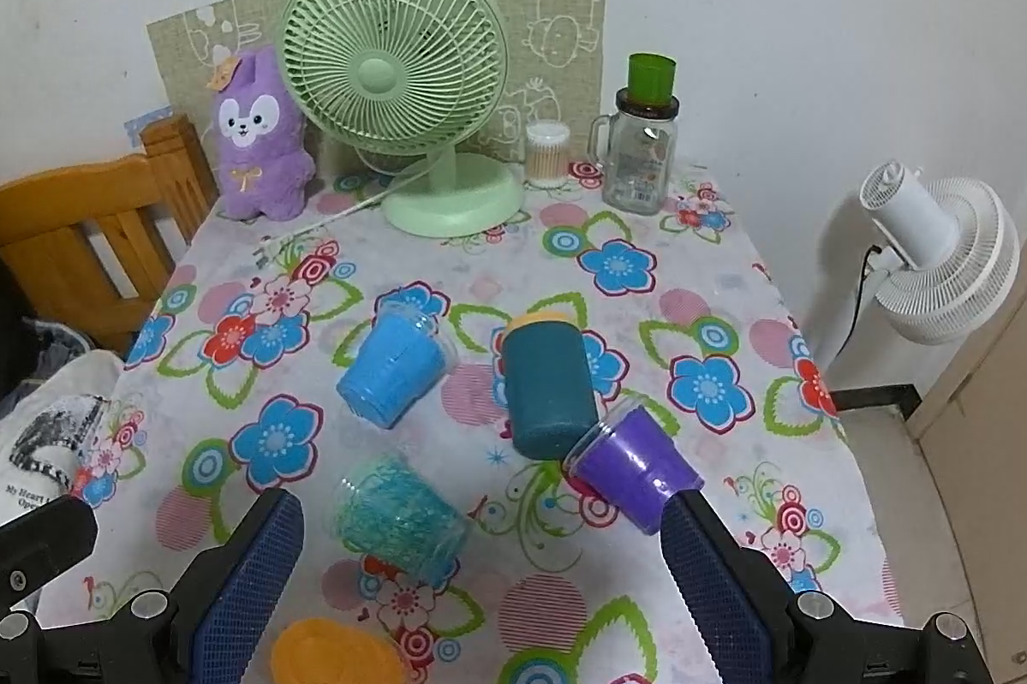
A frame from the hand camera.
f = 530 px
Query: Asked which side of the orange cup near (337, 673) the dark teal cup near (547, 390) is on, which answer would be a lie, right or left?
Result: left
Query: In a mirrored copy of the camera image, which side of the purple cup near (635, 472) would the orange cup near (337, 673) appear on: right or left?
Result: right
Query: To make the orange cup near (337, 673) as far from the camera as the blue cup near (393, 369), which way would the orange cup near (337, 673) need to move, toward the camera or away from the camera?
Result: away from the camera
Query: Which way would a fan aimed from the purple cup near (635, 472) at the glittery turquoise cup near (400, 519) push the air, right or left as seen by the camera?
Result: left
